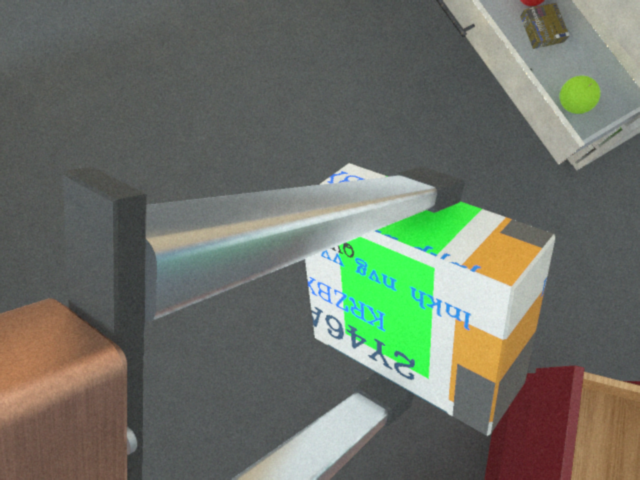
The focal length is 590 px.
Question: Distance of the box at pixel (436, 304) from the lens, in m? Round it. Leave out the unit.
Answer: 0.2

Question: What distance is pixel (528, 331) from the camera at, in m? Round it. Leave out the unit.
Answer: 0.2

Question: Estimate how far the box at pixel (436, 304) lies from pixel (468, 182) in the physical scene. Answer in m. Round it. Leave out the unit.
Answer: 1.3

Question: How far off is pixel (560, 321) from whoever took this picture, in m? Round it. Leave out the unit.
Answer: 1.3

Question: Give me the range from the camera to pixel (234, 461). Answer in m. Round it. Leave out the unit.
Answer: 1.2

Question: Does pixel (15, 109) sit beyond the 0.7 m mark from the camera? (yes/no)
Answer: Yes.

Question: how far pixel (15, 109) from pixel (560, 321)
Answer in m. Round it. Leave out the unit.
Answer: 1.4

